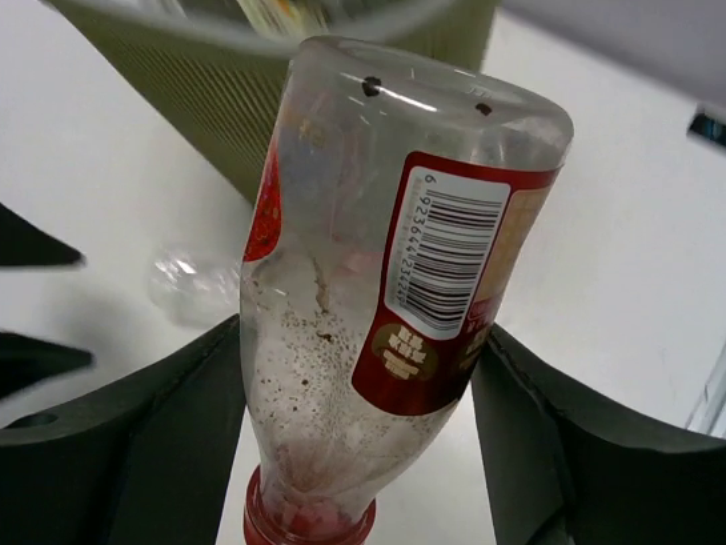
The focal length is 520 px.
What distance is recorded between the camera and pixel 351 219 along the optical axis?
97 millimetres

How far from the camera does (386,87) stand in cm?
8.8

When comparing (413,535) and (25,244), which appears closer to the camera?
(25,244)

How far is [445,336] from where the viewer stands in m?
0.104

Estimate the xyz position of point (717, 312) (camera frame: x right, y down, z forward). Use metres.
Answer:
(0.304, 0.034, 0.431)

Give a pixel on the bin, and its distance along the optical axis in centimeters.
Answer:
(227, 63), 21.6 centimeters

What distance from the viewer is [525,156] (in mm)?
87

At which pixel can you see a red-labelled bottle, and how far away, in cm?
(386,289), 10.0 cm

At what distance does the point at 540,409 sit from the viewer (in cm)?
8.3

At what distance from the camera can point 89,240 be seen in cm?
52.4

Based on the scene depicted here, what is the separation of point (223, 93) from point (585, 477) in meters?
0.236

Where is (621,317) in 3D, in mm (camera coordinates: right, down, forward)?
(223, 39, 440)

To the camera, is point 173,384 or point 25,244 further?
point 25,244

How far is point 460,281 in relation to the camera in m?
0.098

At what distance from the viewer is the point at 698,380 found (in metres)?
0.417

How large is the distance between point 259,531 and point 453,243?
0.352 ft

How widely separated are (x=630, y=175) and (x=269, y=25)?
34.7cm

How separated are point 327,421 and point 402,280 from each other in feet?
0.131

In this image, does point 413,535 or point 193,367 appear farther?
point 413,535
